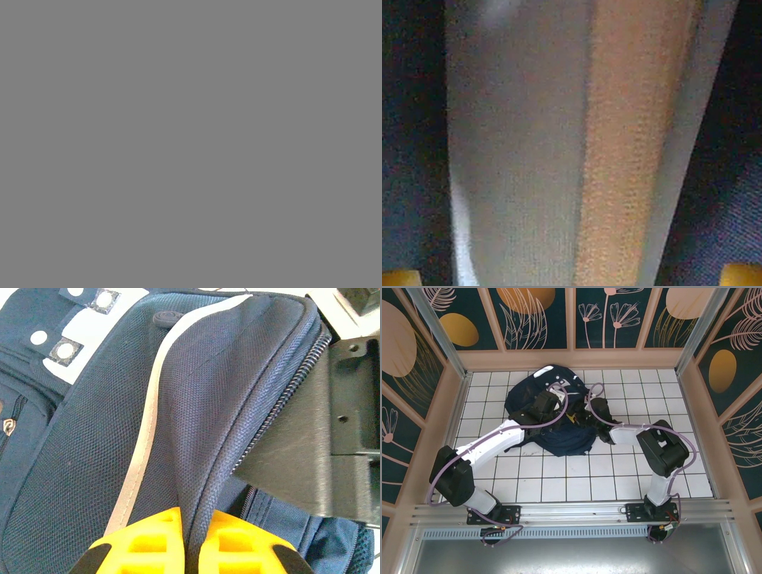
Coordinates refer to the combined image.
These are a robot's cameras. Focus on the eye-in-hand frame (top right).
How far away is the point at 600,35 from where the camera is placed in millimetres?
82

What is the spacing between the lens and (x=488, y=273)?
4.32 inches

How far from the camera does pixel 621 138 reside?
0.09 metres

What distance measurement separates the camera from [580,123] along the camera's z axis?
0.09 metres

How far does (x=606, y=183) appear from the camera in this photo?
95 mm

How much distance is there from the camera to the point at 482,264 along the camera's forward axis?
0.358 ft
